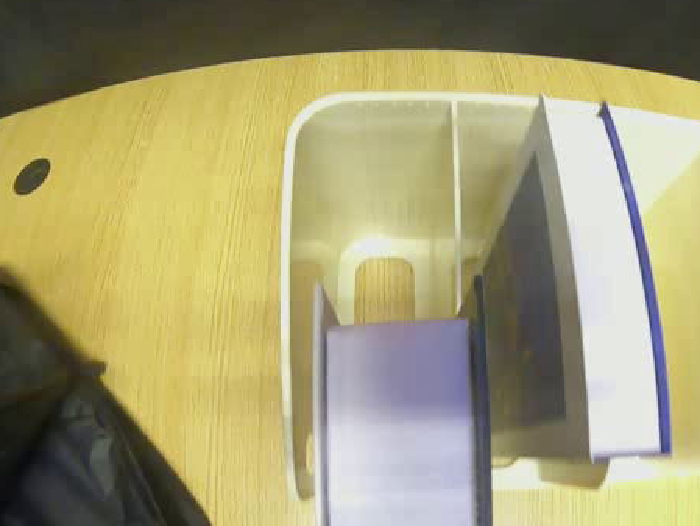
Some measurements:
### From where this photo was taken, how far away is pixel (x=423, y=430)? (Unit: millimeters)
Approximately 108 millimeters.

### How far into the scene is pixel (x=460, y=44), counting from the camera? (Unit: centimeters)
48.3 centimeters.

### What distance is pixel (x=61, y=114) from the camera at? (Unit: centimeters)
53.2 centimeters, roughly.

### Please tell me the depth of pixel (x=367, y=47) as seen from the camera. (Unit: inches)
19.6 inches.

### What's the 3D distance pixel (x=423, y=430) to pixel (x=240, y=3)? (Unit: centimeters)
The distance is about 47.6 centimeters.

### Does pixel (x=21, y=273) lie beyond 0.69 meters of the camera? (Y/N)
N

